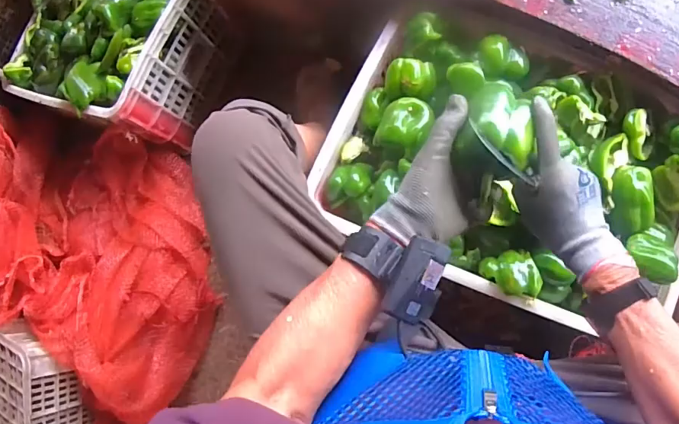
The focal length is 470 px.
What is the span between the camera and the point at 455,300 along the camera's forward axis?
0.870m

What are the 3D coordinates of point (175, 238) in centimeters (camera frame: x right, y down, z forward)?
(-35.1, 4.4, 94.9)

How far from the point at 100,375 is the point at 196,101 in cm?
56.4

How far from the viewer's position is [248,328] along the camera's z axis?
0.494 meters

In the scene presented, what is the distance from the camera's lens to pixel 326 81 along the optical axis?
0.975m

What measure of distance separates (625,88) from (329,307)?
481mm

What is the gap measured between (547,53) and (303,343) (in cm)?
50.0

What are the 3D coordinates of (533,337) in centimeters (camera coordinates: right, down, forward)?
(35.6, 23.4, 79.8)

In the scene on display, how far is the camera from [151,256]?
930mm

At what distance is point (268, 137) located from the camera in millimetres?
544

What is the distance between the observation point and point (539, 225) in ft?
1.347

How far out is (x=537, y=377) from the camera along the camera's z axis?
0.961ft

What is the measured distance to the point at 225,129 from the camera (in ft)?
1.690

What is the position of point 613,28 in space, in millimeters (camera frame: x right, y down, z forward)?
(330, -252, 499)

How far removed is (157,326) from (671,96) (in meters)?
0.969

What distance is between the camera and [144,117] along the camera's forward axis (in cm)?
85.1
